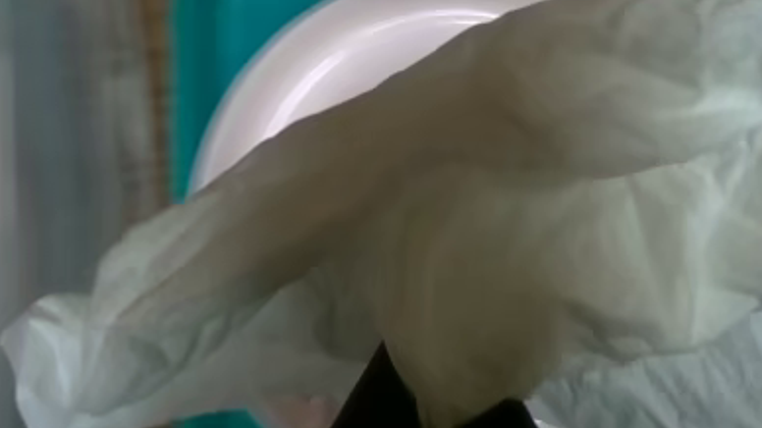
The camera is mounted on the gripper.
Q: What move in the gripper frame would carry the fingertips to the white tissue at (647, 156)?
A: Right by 3.4cm, then up by 2.3cm, then forward by 1.8cm.
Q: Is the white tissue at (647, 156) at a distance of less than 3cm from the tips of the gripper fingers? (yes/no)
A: No.
